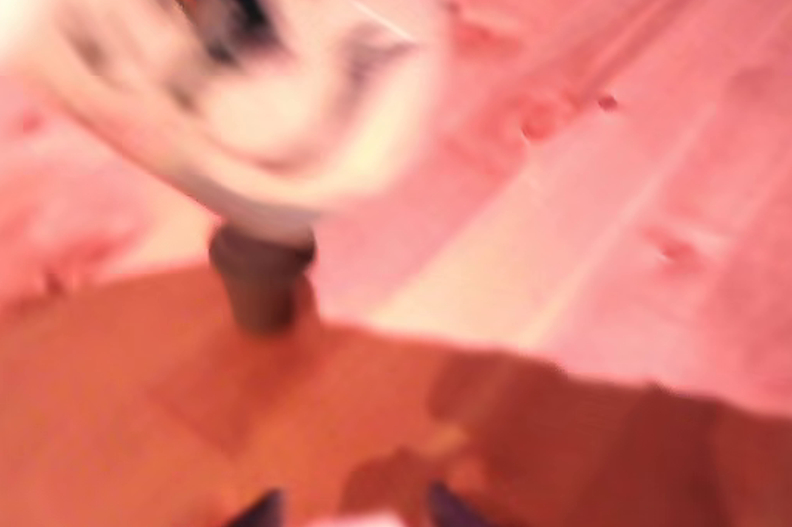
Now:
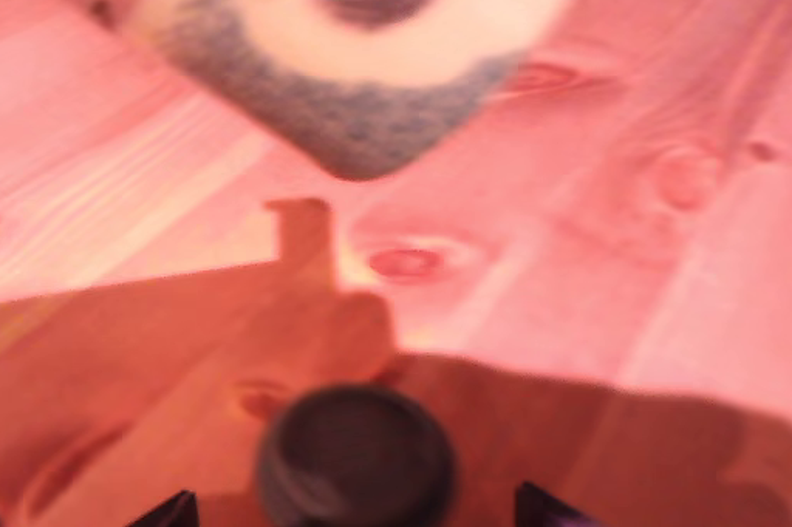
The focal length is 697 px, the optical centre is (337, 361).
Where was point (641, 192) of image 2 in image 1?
[508, 124]
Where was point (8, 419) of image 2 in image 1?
[63, 226]
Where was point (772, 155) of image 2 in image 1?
[614, 106]
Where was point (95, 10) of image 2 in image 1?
out of view
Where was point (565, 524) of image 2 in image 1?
on the gripper
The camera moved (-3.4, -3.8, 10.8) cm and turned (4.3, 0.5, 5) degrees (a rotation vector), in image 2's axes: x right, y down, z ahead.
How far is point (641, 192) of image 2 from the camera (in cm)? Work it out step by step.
Same point in image 1: (508, 124)
Lens distortion: small
Without the rotation = (508, 124) rotated by (-4.3, -0.5, -5) degrees = (479, 168)
Shift in x = 479 - 641 = -162 px
Pixels from centre = 479 - 337 = 142 px
Depth = (focal length * move right - pixels from centre * move ahead) / shift = (697 * (-3.4) - 142 * 10.8) / (-162) = (-2369.8 - 1533.6) / (-162) = -3903.4 / (-162) = 24.1 cm
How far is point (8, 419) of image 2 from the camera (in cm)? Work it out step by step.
Same point in image 1: (63, 226)
Lens distortion: small
Without the rotation = (63, 226) rotated by (-4.3, -0.5, -5) degrees = (50, 304)
Shift in y = 304 - 419 = -115 px
Pixels from centre = 304 - 361 = -57 px
Depth = (focal length * move down - pixels from centre * move ahead) / shift = (697 * (-3.8) - (-57) * 10.8) / (-115) = (-2648.6 - (-615.6)) / (-115) = -2033 / (-115) = 17.7 cm
